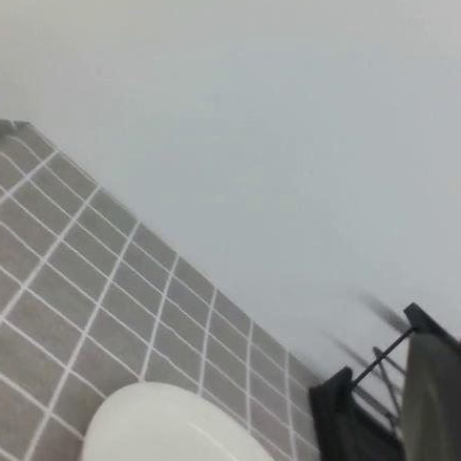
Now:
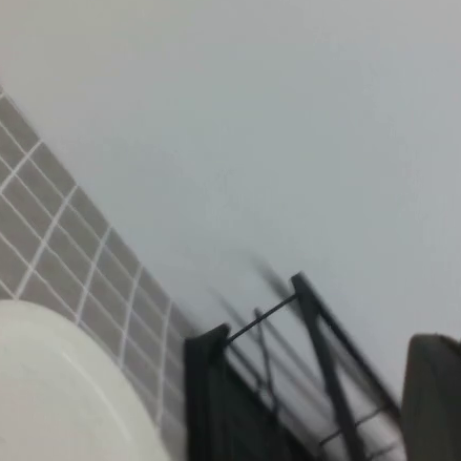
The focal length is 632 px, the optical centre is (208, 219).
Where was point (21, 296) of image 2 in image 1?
[146, 376]
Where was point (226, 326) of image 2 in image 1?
[348, 369]
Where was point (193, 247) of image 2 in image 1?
[299, 295]
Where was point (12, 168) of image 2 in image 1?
[118, 254]
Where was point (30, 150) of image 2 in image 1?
[131, 233]
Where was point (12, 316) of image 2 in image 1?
[141, 398]
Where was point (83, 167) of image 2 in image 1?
[180, 239]
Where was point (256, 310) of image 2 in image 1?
[375, 348]
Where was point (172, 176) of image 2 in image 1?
[265, 232]
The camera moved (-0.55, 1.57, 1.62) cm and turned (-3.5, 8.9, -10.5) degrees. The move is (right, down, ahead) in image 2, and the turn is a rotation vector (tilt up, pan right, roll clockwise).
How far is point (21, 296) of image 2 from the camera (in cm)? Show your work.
Same point in image 1: (146, 376)
Lens distortion: small
With the camera's turn undone = (146, 376) rotated by (3.5, -8.9, 10.5) degrees = (22, 317)
Shift in y = 317 - 296 = 21 px
Pixels from centre = 317 - 219 = 98 px
Depth = (focal length · move down - pixels from centre · move ahead) / shift = (632 · 1.57 - 98 · 1.62) / 21 = (992.24 - 158.76) / 21 = 833.48 / 21 = 39.7 cm
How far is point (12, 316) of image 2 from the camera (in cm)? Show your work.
Same point in image 1: (141, 398)
Lens distortion: small
With the camera's turn undone = (141, 398) rotated by (3.5, -8.9, 10.5) degrees = (13, 338)
Shift in y = 338 - 316 = 22 px
Pixels from centre = 338 - 219 = 119 px
Depth = (focal length · move down - pixels from centre · move ahead) / shift = (632 · 1.57 - 119 · 1.62) / 22 = (992.24 - 192.78) / 22 = 799.46 / 22 = 36.3 cm
